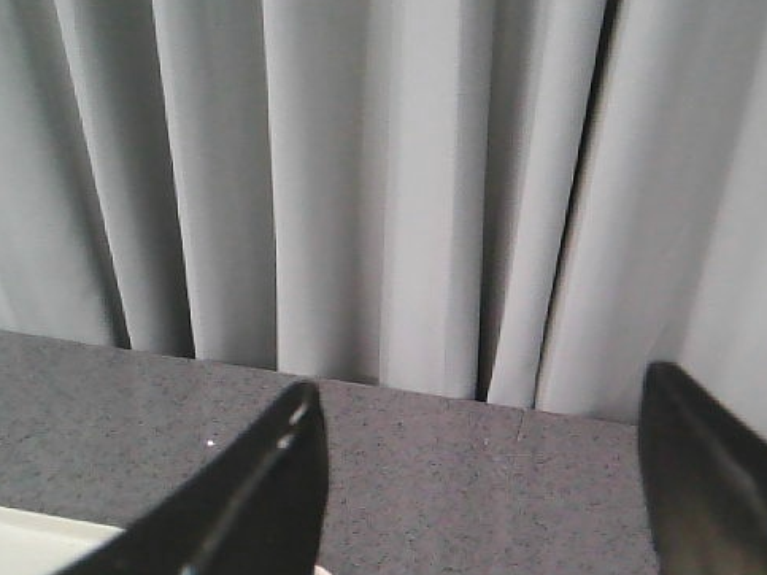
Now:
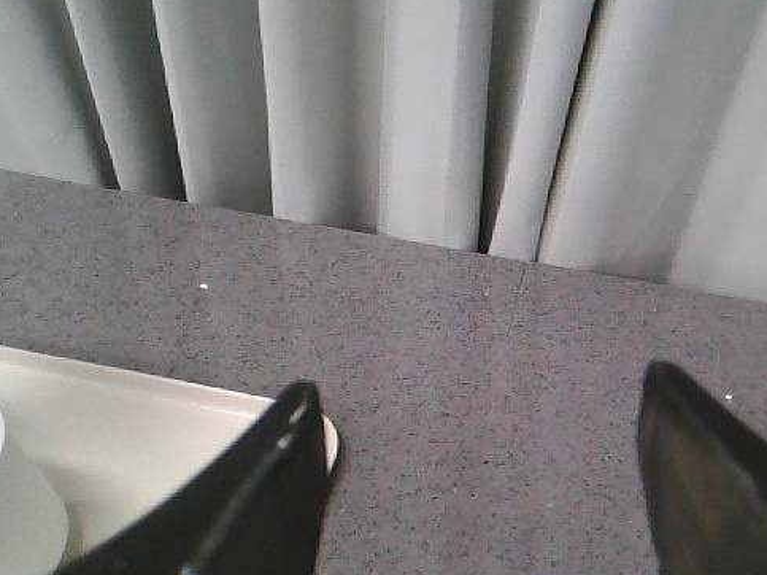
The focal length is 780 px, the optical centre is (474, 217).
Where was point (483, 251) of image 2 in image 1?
[482, 400]
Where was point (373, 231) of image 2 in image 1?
[375, 382]
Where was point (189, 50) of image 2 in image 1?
[205, 217]
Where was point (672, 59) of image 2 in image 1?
[649, 215]
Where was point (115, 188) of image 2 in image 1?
[126, 348]
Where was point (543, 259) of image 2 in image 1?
[541, 406]
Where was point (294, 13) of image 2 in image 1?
[303, 182]
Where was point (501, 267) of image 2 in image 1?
[499, 415]
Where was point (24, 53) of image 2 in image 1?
[51, 224]
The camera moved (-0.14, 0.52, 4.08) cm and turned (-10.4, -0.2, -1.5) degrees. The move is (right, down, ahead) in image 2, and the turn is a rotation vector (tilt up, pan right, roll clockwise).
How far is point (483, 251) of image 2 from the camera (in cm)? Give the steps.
Same point in image 1: (482, 400)
Lens distortion: small
With the camera's turn undone = (482, 400) rotated by (10.4, 0.2, 1.5) degrees = (482, 255)
Parallax in y = 255 - 251 = 4 px, too small to triangulate
Estimated depth: about 68.7 cm
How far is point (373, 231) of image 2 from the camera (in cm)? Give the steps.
Same point in image 1: (375, 382)
Lens distortion: small
With the camera's turn undone = (375, 382) rotated by (10.4, 0.2, 1.5) degrees = (377, 235)
Parallax in x = 377 - 373 = 4 px, too small to triangulate
Estimated depth: about 71.7 cm
